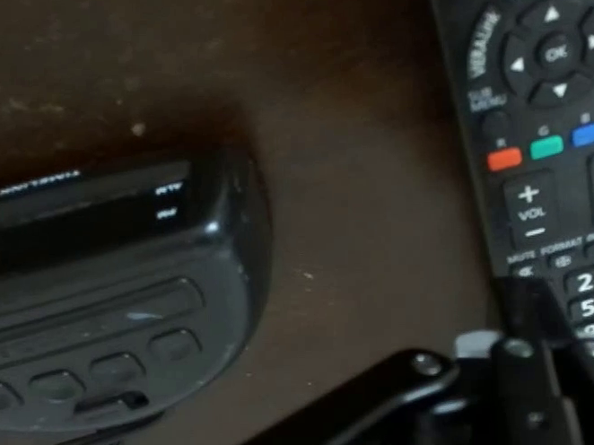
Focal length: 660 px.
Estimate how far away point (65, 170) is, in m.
0.17
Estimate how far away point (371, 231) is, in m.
0.20
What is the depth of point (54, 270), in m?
0.15
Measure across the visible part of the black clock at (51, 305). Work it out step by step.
Actual size ≈ 6.6 cm
Endpoints: (32, 180), (71, 431)
Apparent size = √((71 - 32)² + (431 - 180)²) = 254 px
